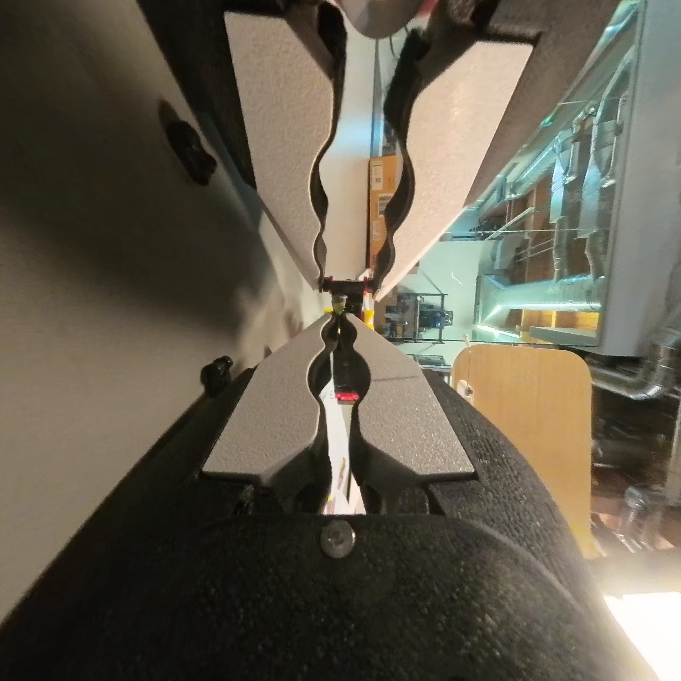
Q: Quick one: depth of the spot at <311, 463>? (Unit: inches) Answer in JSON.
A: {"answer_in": 2.8}
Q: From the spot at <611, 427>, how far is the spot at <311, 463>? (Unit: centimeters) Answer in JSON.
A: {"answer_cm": 418.2}
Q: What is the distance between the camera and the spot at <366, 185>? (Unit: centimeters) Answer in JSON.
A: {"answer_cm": 41.3}
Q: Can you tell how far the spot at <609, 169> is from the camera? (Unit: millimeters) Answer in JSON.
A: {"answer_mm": 2830}
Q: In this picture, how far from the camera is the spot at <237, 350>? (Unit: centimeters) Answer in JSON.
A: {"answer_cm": 11.0}
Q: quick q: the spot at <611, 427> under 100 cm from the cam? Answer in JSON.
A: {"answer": false}
